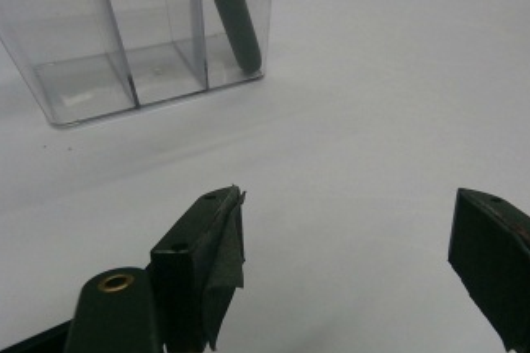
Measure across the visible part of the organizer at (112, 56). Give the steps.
Actual size ~ 12.4 cm
Opposite edges: (15, 62), (264, 62)
Size in the image = 264 - 15 = 249 px
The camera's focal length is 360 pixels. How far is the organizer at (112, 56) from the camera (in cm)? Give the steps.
Depth = focal length * actual size / size in the image = 360 * 12.4 / 249 = 17.9 cm
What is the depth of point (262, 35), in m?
0.21
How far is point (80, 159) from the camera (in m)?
0.17
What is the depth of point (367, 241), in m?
0.17
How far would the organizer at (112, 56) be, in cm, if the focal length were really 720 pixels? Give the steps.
Depth = focal length * actual size / size in the image = 720 * 12.4 / 249 = 35.9 cm
